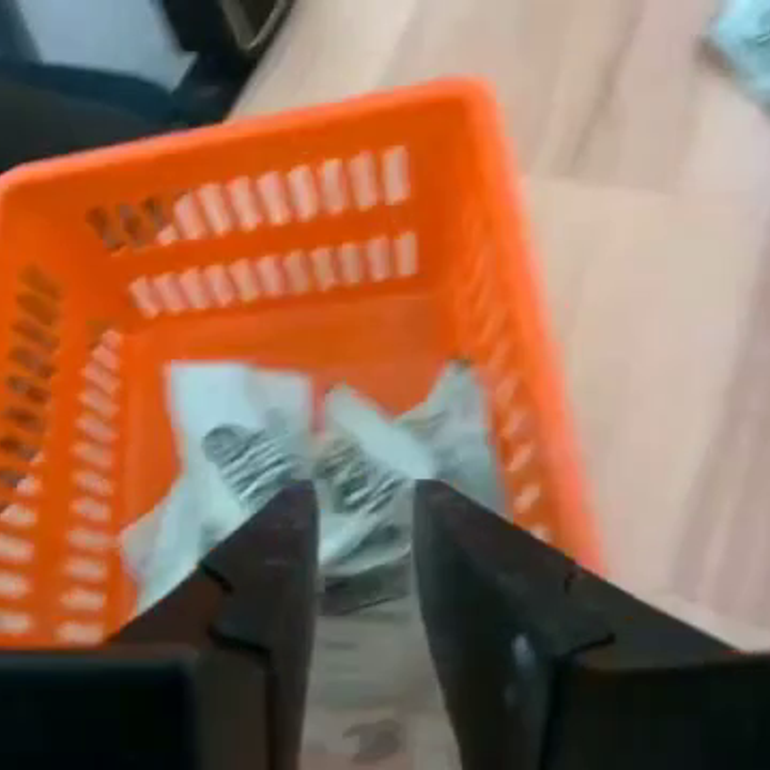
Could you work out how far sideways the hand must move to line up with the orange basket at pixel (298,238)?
1.0 centimeters to the left
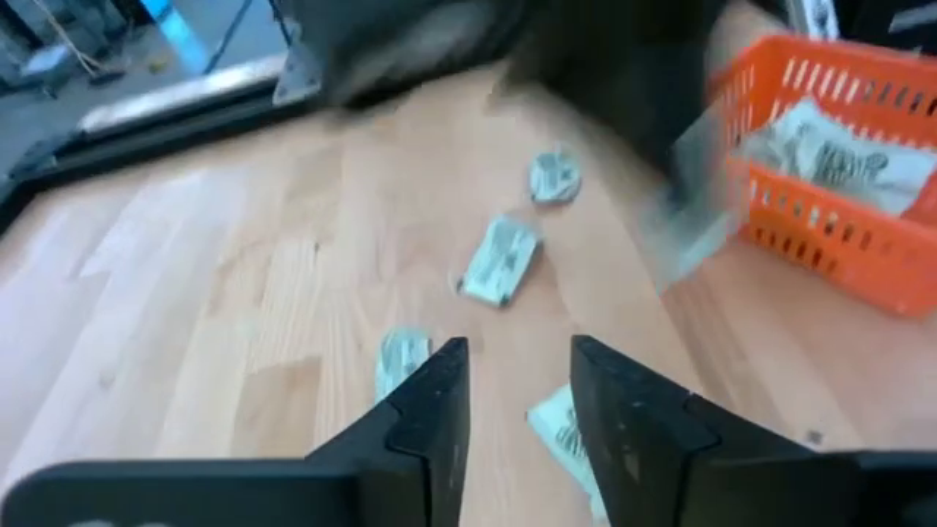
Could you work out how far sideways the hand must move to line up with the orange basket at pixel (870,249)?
15.4 centimeters to the right
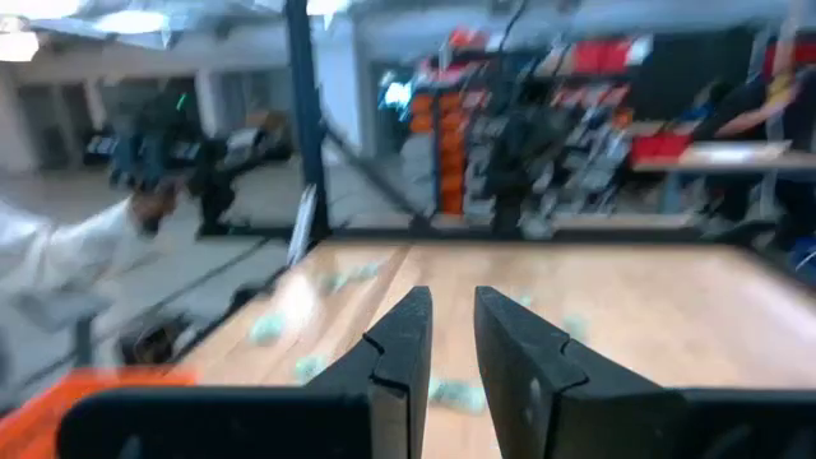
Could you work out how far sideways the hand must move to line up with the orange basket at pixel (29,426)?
27.5 centimeters to the left
